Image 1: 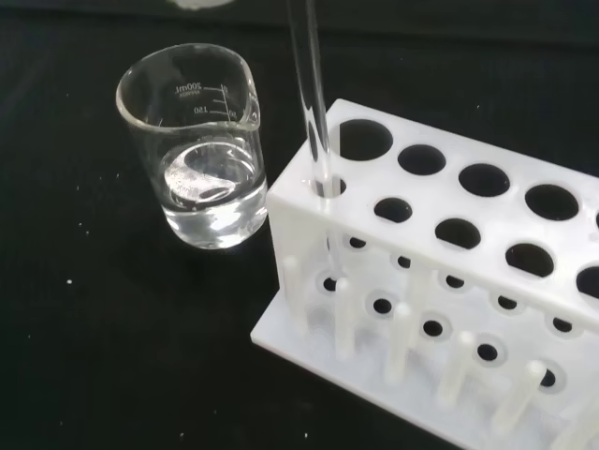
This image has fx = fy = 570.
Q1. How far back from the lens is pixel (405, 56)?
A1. About 440 mm.

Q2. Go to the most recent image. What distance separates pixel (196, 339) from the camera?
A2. About 308 mm.

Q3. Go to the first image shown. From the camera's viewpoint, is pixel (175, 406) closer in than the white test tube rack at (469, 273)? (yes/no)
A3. No.

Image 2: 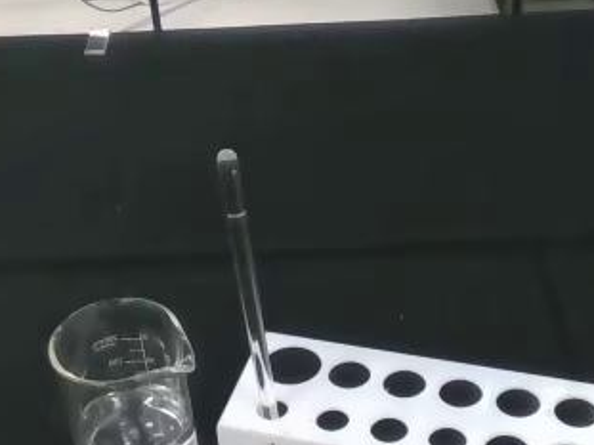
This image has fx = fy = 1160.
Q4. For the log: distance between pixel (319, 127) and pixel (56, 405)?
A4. About 339 mm.

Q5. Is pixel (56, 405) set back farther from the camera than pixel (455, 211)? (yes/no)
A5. No.

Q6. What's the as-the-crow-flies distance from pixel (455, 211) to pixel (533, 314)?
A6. About 122 mm.

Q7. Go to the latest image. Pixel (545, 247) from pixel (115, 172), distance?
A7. About 329 mm.

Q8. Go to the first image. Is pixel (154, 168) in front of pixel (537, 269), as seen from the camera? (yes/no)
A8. No.

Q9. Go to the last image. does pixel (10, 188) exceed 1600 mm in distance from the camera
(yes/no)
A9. No.

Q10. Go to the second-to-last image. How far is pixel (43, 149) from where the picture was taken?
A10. About 405 mm.

